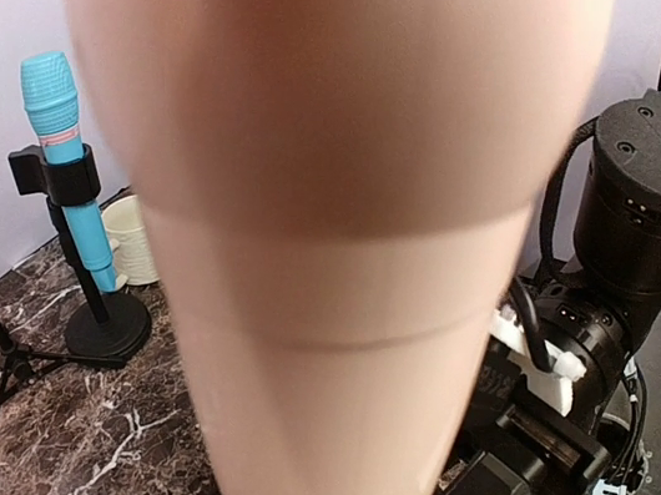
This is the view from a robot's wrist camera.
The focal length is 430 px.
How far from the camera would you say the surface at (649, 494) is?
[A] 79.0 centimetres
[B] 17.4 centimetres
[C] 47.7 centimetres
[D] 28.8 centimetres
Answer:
[D] 28.8 centimetres
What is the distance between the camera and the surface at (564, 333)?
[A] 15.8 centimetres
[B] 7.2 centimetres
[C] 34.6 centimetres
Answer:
[A] 15.8 centimetres
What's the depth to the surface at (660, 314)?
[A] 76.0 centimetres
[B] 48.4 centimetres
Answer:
[B] 48.4 centimetres
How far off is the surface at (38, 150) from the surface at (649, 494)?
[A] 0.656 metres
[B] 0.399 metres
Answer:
[A] 0.656 metres
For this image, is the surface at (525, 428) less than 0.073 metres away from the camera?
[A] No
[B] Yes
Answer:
[A] No
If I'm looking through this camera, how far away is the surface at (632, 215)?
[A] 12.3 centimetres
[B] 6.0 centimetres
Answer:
[A] 12.3 centimetres
